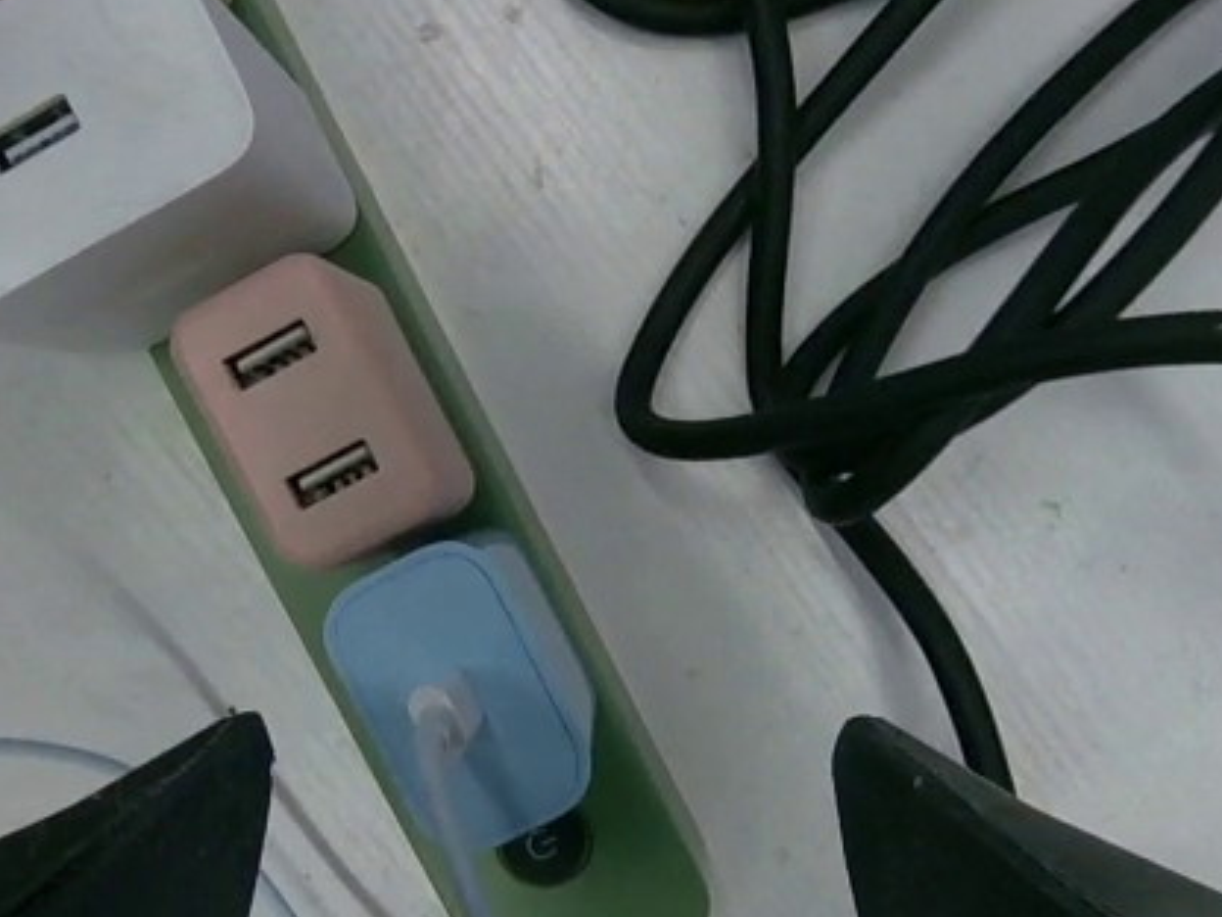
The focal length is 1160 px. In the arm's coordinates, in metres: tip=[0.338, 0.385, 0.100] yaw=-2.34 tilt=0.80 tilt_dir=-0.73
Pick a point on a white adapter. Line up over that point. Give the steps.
White adapter: at (69, 148)
Where the gripper would land: (556, 725)
Error right in the picture: about -0.060 m
Error up in the picture: about 0.076 m
Picture right, in the arm's axes = (cos(yaw), sin(yaw)) = (cos(-2.34), sin(-2.34)) = (-0.696, -0.718)
Picture up, in the arm's axes = (-sin(yaw), cos(yaw)) = (0.718, -0.696)
Move = error right * picture right + error up * picture up = -0.060 * (-0.696, -0.718) + 0.076 * (0.718, -0.696) = (0.096, -0.010) m
Goal = tip + move = (0.338, 0.385) + (0.096, -0.010) = (0.434, 0.375) m
Distance to move = sqrt(0.096^2 + (-0.010)^2) = 0.097 m
Lined up before moving (within 0.02 m)? 0.097 >= 0.02, so no
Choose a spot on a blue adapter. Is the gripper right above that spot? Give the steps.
Blue adapter: at (456, 692)
Where the gripper would land: (556, 725)
Error right in the picture: about -0.013 m
Error up in the picture: about 0.005 m
Picture right, in the arm's axes = (cos(yaw), sin(yaw)) = (cos(-2.34), sin(-2.34)) = (-0.696, -0.718)
Picture up, in the arm's axes = (-sin(yaw), cos(yaw)) = (0.718, -0.696)
Move = error right * picture right + error up * picture up = -0.013 * (-0.696, -0.718) + 0.005 * (0.718, -0.696) = (0.013, 0.006) m
Goal = tip + move = (0.338, 0.385) + (0.013, 0.006) = (0.351, 0.391) m
Distance to move = sqrt(0.013^2 + 0.006^2) = 0.014 m
Lined up (within 0.02 m)? 0.014 < 0.02, so yes
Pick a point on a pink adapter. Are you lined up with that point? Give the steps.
Pink adapter: at (312, 412)
Where the gripper would land: (556, 725)
Error right in the picture: about -0.033 m
Error up in the picture: about 0.044 m
Picture right, in the arm's axes = (cos(yaw), sin(yaw)) = (cos(-2.34), sin(-2.34)) = (-0.696, -0.718)
Picture up, in the arm's axes = (-sin(yaw), cos(yaw)) = (0.718, -0.696)
Move = error right * picture right + error up * picture up = -0.033 * (-0.696, -0.718) + 0.044 * (0.718, -0.696) = (0.055, -0.007) m
Goal = tip + move = (0.338, 0.385) + (0.055, -0.007) = (0.393, 0.378) m
Distance to move = sqrt(0.055^2 + (-0.007)^2) = 0.055 m
Lined up (within 0.02 m)? 0.055 >= 0.02, so no
